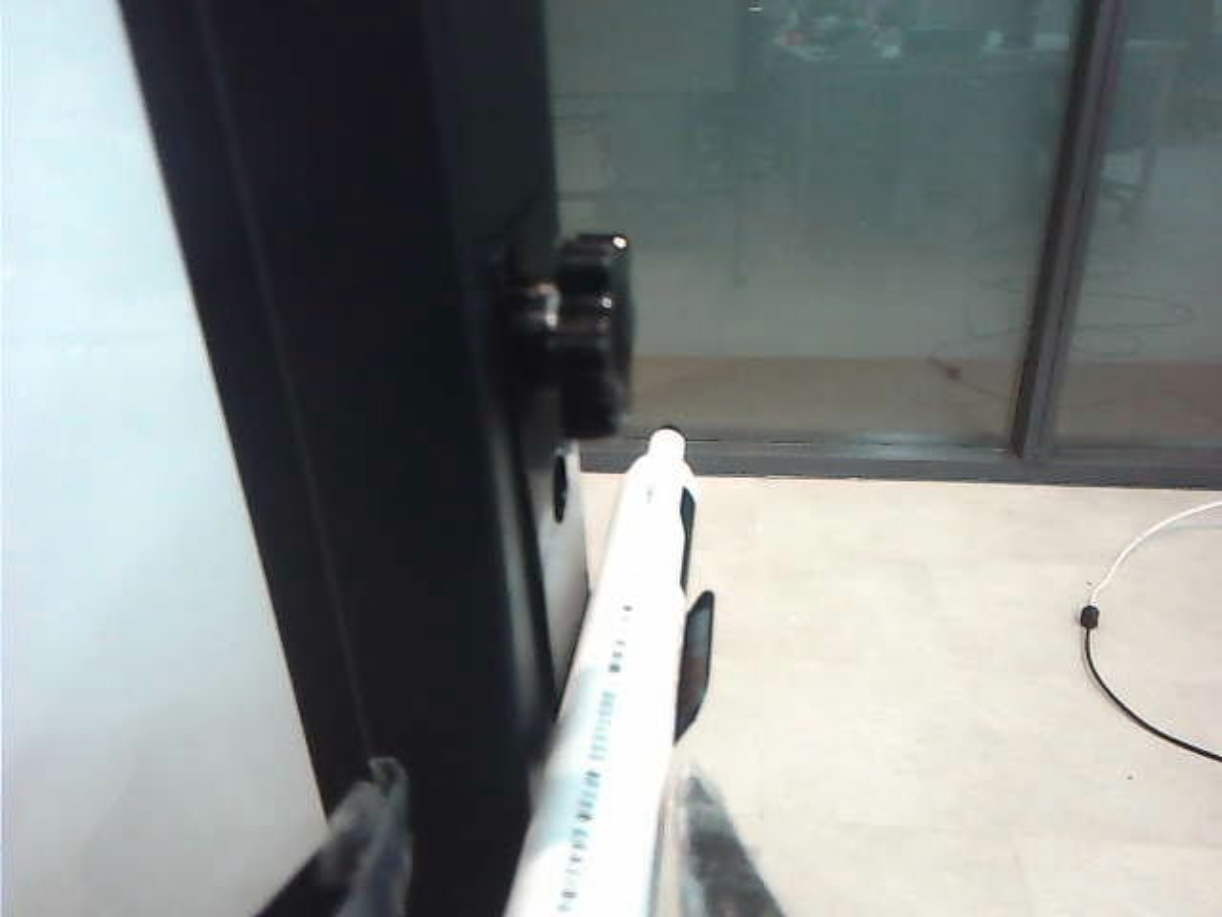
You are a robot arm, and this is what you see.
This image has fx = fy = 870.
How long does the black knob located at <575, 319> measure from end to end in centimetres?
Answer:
2.1 centimetres
